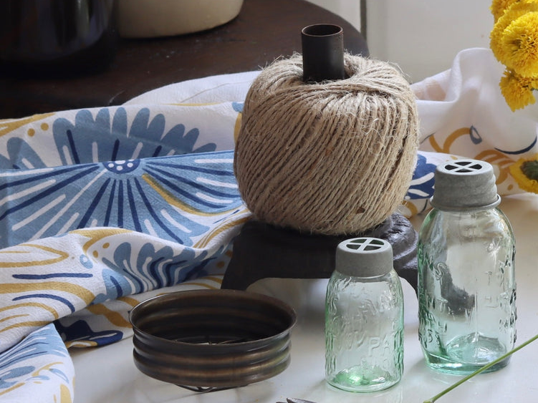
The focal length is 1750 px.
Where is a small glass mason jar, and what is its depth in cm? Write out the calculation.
Location: (466, 273)
Endpoints: (466, 159), (468, 374)
Apparent size = √((468 - 466)² + (374 - 159)²) = 215 px
Actual size ≈ 10.9 cm
Depth = focal length · actual size / apparent size = 1750 · 10.9 / 215 = 88.7 cm
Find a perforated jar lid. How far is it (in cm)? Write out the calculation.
Location: (465, 185)
Endpoints: (435, 186), (494, 185)
Apparent size = √((494 - 435)² + (186 - 185)²) = 59 px
Actual size ≈ 2.9 cm
Depth = focal length · actual size / apparent size = 1750 · 2.9 / 59 = 86.0 cm
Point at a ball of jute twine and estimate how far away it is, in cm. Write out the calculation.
Location: (326, 146)
Endpoints: (238, 184), (416, 107)
Apparent size = √((416 - 238)² + (184 - 107)²) = 194 px
Actual size ≈ 10.0 cm
Depth = focal length · actual size / apparent size = 1750 · 10.0 / 194 = 90.2 cm
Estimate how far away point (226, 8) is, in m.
1.194
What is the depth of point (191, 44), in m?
1.168
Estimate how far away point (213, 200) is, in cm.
101.1
